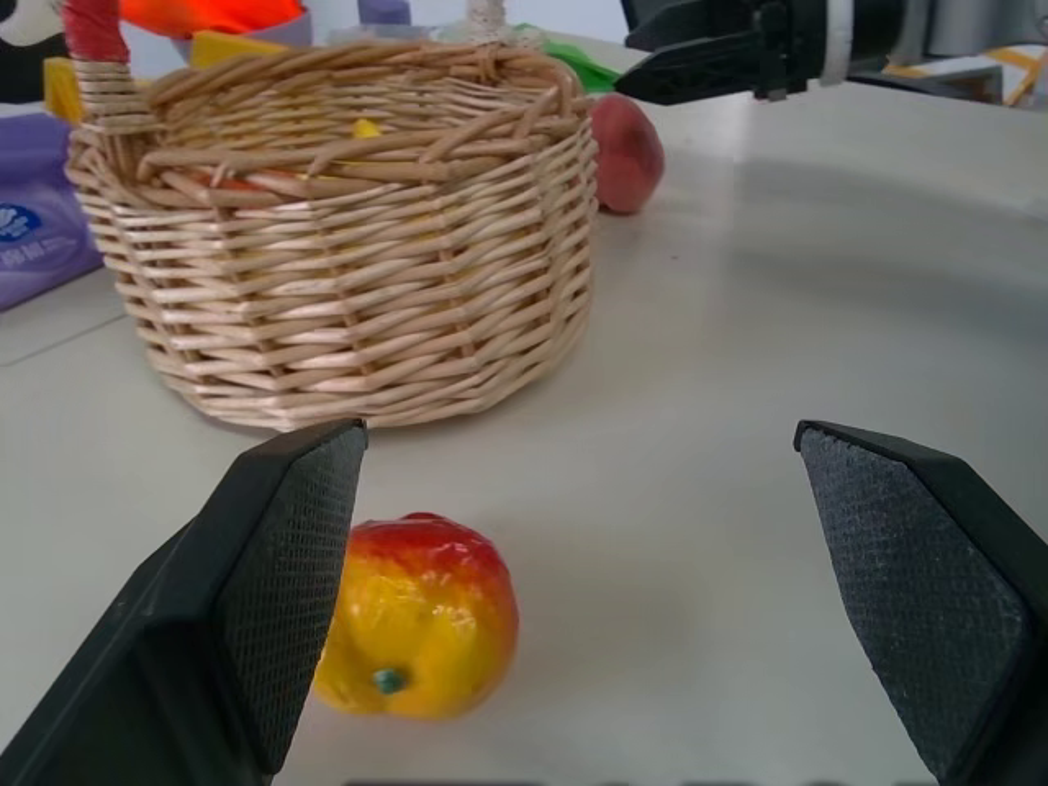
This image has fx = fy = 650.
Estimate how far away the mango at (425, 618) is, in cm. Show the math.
Real size ≈ 4.6 cm
Edges: (401, 715), (450, 521)
Size in the image = √((450 − 401)² + (715 − 521)²) = 200 px
Distance = focal length × real size ÷ size in the image = 650 × 4.6 ÷ 200 = 14.9 cm
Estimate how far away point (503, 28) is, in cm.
30.6
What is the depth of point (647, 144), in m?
0.385
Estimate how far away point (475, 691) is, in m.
0.148
